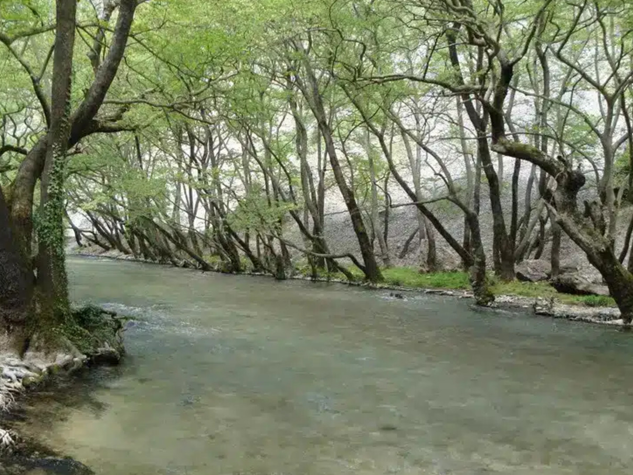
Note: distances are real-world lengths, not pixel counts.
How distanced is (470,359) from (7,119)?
80.0ft

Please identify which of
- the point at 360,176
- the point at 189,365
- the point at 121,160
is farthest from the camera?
the point at 360,176

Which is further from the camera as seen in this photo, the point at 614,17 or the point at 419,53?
the point at 419,53

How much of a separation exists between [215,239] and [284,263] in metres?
4.75

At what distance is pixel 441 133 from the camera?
117ft

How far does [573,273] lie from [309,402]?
18.4m

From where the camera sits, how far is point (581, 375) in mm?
10038

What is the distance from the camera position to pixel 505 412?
790 cm

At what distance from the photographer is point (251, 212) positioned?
24.9 metres

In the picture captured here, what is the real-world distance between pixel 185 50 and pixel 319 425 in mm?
9809

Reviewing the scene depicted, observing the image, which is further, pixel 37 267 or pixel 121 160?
pixel 121 160

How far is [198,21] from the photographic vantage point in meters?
17.3

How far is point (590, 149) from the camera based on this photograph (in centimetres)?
3153

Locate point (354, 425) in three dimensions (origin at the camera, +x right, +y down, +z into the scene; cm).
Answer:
(47, 239, 716)

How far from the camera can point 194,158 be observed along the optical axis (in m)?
28.8

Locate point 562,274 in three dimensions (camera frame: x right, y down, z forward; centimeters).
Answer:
(922, 142, 2219)

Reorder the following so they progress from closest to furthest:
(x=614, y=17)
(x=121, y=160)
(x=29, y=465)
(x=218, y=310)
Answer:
(x=29, y=465), (x=218, y=310), (x=614, y=17), (x=121, y=160)

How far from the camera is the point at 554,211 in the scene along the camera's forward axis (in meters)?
15.6

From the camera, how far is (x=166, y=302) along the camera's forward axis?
62.7 ft

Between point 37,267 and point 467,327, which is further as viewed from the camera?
point 467,327

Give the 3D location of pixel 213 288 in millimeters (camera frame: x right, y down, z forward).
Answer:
(-4315, 2131, 23419)

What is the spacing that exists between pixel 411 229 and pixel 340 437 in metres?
35.5

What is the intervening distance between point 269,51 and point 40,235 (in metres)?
14.4
